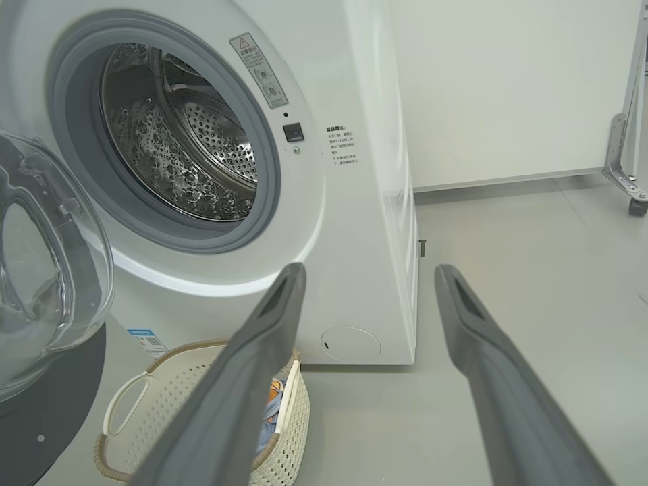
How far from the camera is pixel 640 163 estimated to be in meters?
0.967

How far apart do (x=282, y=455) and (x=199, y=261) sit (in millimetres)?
314

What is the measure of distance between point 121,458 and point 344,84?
23.16 inches

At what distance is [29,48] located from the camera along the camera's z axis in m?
0.403

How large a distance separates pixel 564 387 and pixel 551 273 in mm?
288

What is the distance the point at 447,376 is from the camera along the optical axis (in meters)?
0.575

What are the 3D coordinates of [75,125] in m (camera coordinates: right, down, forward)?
(-0.339, -0.161, 0.475)

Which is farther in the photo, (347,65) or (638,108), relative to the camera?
(638,108)

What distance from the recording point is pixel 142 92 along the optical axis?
62.7 cm

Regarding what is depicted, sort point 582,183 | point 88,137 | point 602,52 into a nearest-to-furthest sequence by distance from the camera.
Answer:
point 88,137
point 602,52
point 582,183

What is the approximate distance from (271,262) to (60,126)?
1.088ft

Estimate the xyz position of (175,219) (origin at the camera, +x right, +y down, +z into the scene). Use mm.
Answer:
(-251, -41, 588)

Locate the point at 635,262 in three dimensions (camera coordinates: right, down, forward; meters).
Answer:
(0.684, 0.044, 0.660)

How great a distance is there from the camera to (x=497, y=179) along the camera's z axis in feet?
3.123

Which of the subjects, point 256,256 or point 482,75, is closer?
point 256,256

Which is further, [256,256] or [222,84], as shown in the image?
[256,256]

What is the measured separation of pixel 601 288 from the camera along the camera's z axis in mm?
632

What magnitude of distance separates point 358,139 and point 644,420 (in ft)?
1.871

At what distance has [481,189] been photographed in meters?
1.085

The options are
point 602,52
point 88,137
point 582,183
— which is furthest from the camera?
point 582,183

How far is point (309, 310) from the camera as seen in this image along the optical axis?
54.9cm

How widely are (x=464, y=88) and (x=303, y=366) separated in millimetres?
784

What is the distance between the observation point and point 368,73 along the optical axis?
13.84 inches
